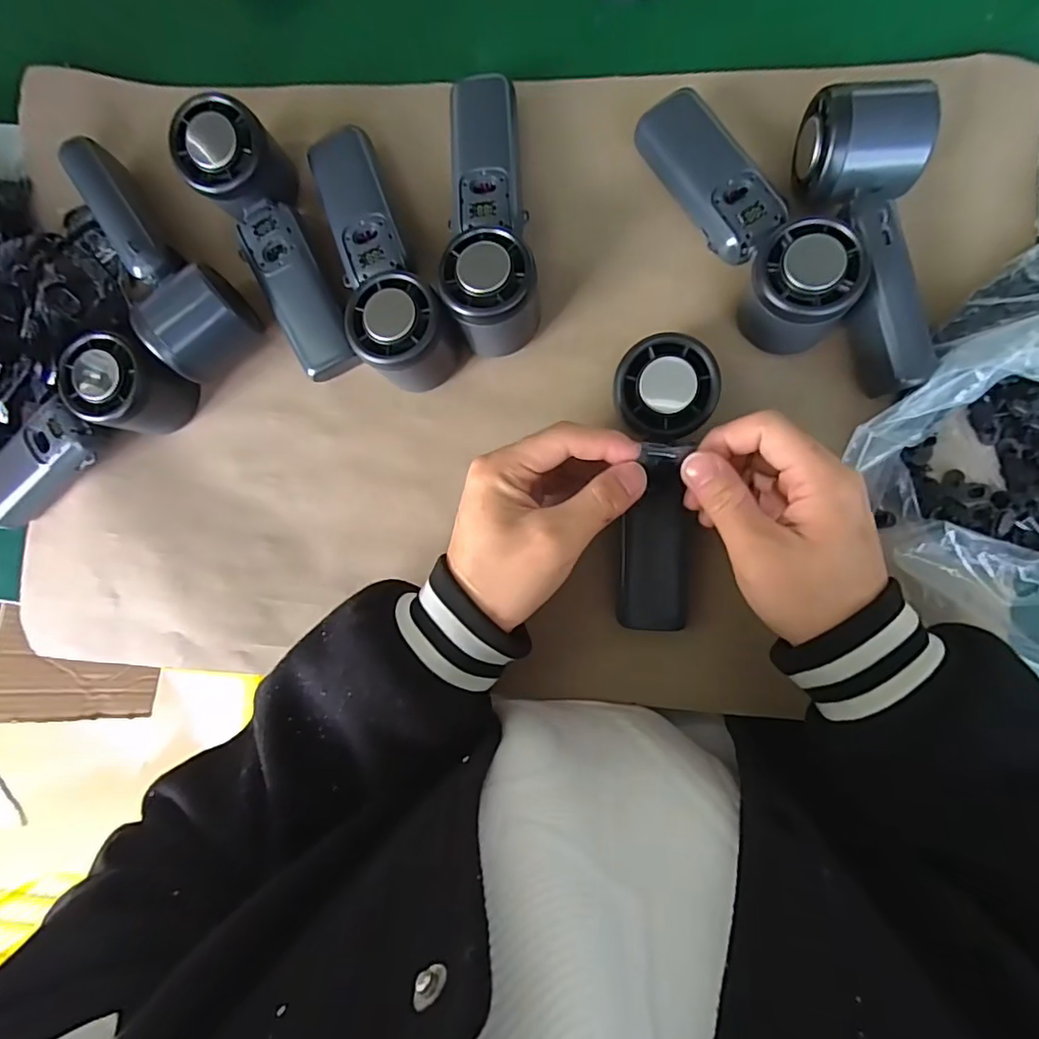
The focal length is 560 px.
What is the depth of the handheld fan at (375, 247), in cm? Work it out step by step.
Edge pixels: (313, 144), (429, 391)
True size ≈ 16.8 cm
Size in pixels = √((429 − 313)² + (391 − 144)²) = 273 px
Depth = focal length × true size / size in pixels = 560 × 16.8 / 273 = 34.5 cm
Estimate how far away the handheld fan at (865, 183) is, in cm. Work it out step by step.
Edge pixels: (876, 82), (868, 395)
True size ≈ 17.3 cm
Size in pixels = √((876 − 868)² + (395 − 82)²) = 313 px
Depth = focal length × true size / size in pixels = 560 × 17.3 / 313 = 31.0 cm
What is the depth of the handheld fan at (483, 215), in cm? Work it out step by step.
Edge pixels: (473, 77), (494, 357)
True size ≈ 16.9 cm
Size in pixels = √((494 − 473)² + (357 − 77)²) = 281 px
Depth = focal length × true size / size in pixels = 560 × 16.9 / 281 = 33.7 cm
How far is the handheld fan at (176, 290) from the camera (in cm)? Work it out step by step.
Edge pixels: (58, 150), (248, 356)
True size ≈ 18.1 cm
Size in pixels = √((248 − 58)² + (356 − 150)²) = 280 px
Depth = focal length × true size / size in pixels = 560 × 18.1 / 280 = 36.2 cm
